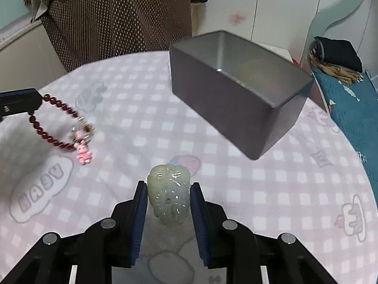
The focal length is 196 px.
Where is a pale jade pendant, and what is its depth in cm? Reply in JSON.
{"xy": [168, 197], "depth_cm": 12.1}
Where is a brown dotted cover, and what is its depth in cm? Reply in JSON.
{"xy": [117, 12], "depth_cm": 51.5}
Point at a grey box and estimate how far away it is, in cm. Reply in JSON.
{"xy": [232, 103], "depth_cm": 16.7}
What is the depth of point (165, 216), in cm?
11.9
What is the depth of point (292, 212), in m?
0.139
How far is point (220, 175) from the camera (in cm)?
17.2
